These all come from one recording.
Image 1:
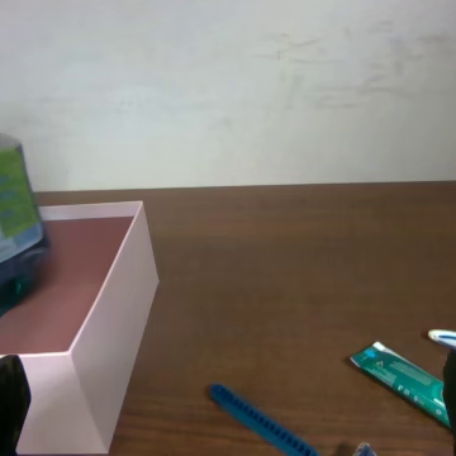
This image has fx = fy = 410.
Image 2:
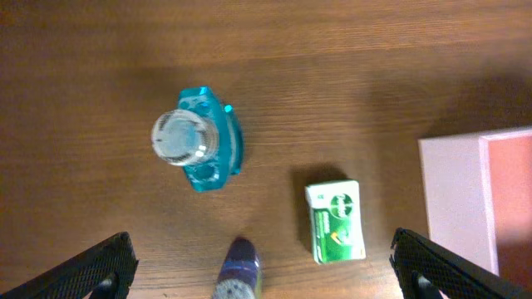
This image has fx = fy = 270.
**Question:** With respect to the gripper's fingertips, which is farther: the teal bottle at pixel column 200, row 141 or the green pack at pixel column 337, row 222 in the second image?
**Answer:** The green pack

